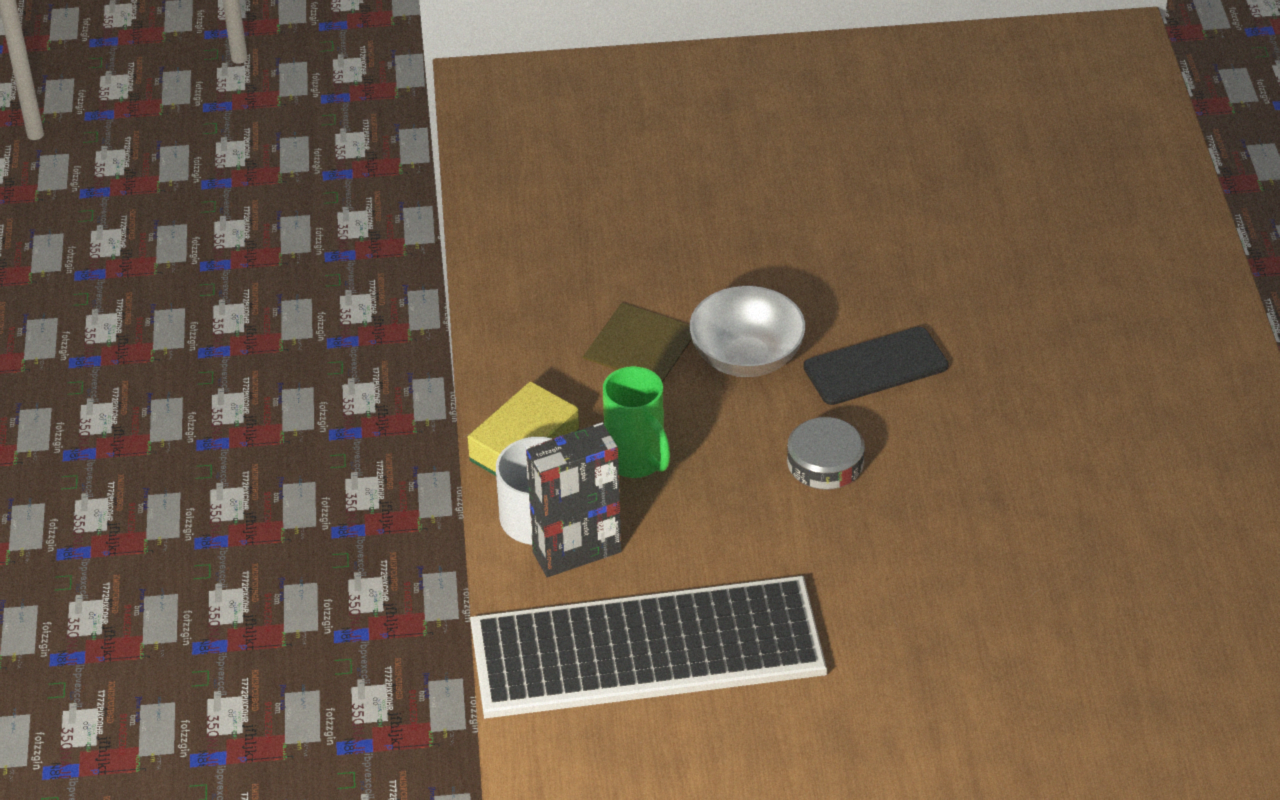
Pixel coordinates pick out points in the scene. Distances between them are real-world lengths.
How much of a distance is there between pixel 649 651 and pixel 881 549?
29.4 cm

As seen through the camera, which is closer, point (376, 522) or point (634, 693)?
point (634, 693)

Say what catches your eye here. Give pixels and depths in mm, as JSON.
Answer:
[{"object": "bowl", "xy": [747, 330], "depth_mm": 3407}, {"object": "mug", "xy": [636, 421], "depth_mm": 3188}]

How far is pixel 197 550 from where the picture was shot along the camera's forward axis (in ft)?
13.986

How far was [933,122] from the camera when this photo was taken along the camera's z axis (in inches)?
144.58

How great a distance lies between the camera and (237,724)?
403.5cm

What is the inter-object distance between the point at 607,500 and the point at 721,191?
0.617 m

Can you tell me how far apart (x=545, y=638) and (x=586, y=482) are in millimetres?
169

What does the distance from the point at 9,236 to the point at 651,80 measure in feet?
4.776

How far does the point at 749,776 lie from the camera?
116.46 inches

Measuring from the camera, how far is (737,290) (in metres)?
3.397

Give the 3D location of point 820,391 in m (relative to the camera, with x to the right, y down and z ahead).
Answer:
(0.205, -0.010, 3.331)

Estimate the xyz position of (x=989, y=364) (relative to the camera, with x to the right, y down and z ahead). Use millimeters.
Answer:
(402, -41, 3368)

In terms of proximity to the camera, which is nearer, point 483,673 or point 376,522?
point 483,673

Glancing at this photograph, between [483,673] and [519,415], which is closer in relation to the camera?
[483,673]

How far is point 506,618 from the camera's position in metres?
3.089

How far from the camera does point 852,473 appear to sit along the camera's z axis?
3.226 metres

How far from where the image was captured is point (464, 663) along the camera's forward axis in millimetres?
4104
